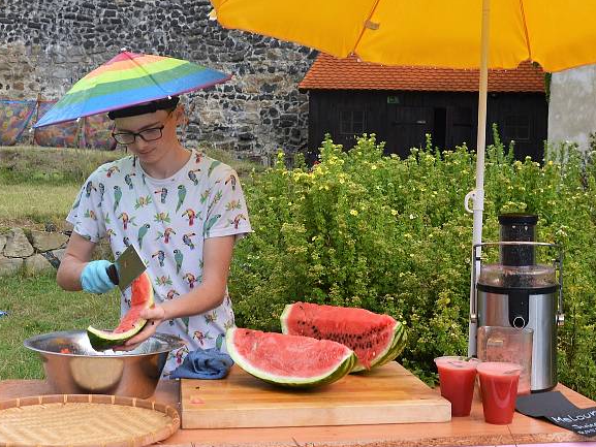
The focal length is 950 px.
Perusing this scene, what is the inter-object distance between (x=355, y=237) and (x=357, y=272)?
0.88ft

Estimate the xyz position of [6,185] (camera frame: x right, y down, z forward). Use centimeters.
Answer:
(-452, -59, 1475)

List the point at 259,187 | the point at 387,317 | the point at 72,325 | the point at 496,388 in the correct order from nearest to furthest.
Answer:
the point at 496,388, the point at 387,317, the point at 259,187, the point at 72,325

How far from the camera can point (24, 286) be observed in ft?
34.5

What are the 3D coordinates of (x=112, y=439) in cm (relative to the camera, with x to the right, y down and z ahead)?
(-44, 51, 225)

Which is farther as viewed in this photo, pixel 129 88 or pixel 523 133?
pixel 523 133

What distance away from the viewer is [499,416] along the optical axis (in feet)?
8.37

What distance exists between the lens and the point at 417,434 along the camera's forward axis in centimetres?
245

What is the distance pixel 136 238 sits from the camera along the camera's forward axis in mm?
3281

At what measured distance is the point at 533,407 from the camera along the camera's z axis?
107 inches

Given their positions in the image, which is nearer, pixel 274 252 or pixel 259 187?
pixel 274 252

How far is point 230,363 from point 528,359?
2.93ft

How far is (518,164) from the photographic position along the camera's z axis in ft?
22.4

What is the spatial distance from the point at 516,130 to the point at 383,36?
1881 centimetres

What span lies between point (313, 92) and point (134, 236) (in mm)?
19379

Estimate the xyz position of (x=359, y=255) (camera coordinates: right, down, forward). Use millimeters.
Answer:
(353, 182, 5400)

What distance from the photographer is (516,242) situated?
2.89 m

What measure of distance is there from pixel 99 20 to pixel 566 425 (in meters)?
22.3

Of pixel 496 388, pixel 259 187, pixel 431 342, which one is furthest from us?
pixel 259 187

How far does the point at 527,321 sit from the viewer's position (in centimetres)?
289

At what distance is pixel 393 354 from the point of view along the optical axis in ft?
9.73

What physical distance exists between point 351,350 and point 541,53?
1.87m

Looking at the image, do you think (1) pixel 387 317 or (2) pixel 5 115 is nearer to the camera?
(1) pixel 387 317
